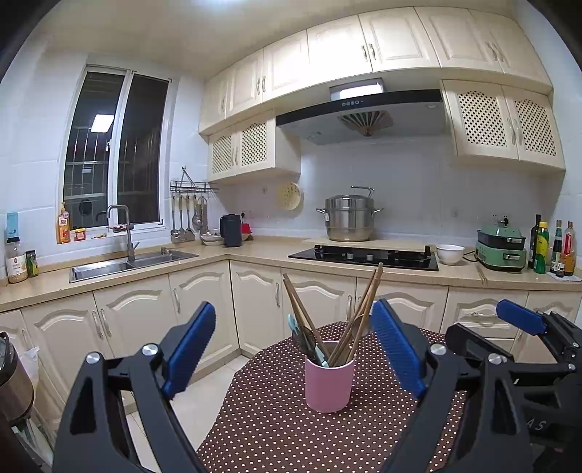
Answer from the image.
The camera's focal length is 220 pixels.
- Compare the depth of pixel <415, 169> and the pink cup seen at <329, 381>; which is closer to the camera?
= pink cup seen at <329, 381>
- How far from the pink cup seen at <329, 381> is pixel <338, 209>? [millimeters]
= 959
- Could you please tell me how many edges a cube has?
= A cube has twelve edges.
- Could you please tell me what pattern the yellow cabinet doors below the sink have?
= They're cream, with plain arched panels.
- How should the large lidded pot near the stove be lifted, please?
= Please grip both side handles and keep it level, in case there is something inside.
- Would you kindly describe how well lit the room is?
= The room is brightly and fairly evenly lit, while the window looks dark.
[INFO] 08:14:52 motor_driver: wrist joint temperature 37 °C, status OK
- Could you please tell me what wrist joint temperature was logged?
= 37 °C
